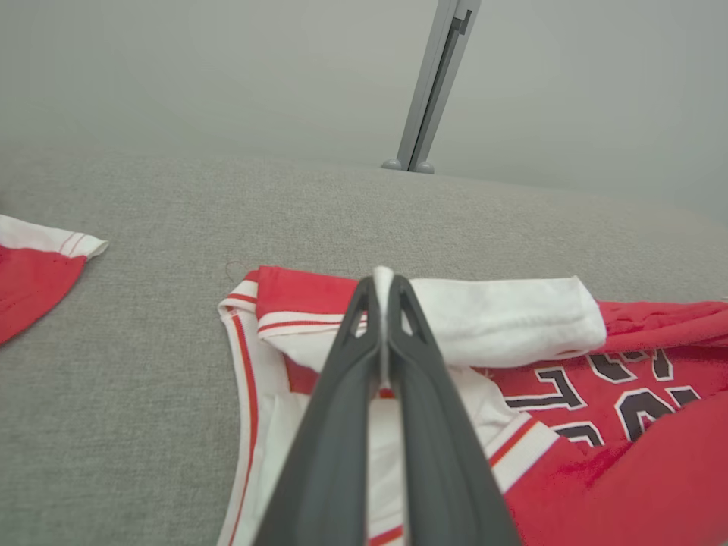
The distance from the camera to the spot at pixel (4, 213) comes out to 24.8 centimetres.
Along the camera's viewing axis, the spot at pixel (480, 159) is 72.0 centimetres out.
Along the camera's viewing axis, the spot at pixel (298, 371) is 18.9 centimetres out.
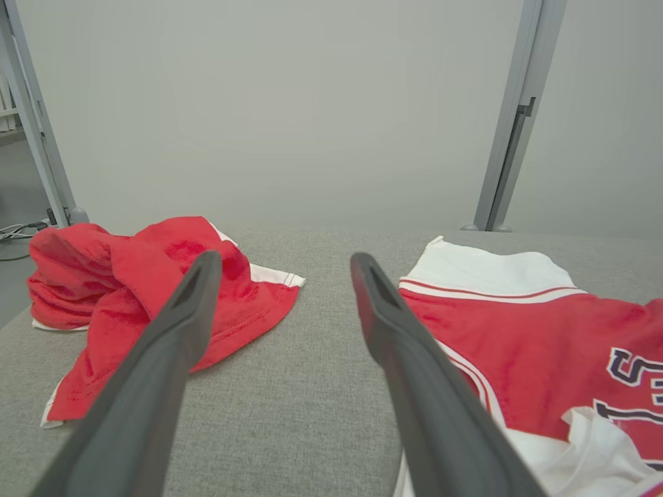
The distance from the camera to the spot at pixel (90, 23) comes out to 59.8 centimetres.
Along the camera's viewing axis, the spot at pixel (75, 111) is 69.0 centimetres out.
Along the camera's viewing axis, the spot at pixel (627, 287) is 34.1 centimetres out.
